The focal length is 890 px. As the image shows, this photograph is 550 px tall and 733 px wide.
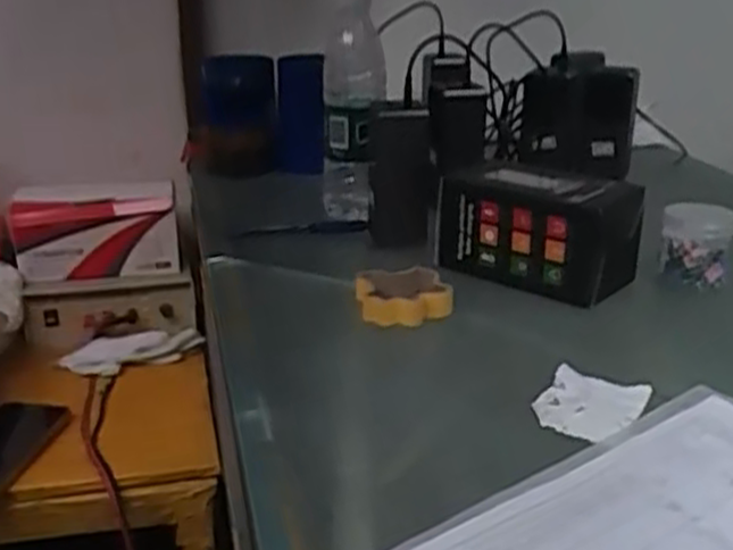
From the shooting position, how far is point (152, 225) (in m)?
1.047

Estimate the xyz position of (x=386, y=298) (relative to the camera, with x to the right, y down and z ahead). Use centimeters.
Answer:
(1.6, 1.8, 68.9)

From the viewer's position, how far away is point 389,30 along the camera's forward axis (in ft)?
3.321

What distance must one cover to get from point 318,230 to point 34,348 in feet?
1.240

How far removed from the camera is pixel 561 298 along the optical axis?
0.715 metres

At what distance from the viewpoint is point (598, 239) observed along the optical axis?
67.3cm

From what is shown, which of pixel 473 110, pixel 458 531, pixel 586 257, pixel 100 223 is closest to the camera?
pixel 458 531

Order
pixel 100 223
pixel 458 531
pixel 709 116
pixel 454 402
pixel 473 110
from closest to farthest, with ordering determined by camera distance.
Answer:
pixel 458 531 → pixel 454 402 → pixel 473 110 → pixel 100 223 → pixel 709 116

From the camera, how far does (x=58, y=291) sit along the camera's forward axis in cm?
104.9

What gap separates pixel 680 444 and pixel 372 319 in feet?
0.842

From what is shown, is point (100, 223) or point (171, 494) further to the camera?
point (100, 223)

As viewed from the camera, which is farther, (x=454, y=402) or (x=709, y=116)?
(x=709, y=116)

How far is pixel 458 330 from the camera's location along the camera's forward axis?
0.729m

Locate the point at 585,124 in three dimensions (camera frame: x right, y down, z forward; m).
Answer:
(0.252, -0.173, 1.020)

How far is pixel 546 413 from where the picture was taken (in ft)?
1.787

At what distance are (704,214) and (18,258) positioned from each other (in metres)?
0.741

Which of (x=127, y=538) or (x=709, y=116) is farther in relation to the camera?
(x=709, y=116)

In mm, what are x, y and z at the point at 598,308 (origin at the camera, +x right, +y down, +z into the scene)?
(190, 27, 726)

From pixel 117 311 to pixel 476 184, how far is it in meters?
0.522

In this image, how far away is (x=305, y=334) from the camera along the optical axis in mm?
721

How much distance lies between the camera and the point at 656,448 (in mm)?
508

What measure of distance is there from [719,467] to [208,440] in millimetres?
559

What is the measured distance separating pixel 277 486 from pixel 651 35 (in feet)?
2.876
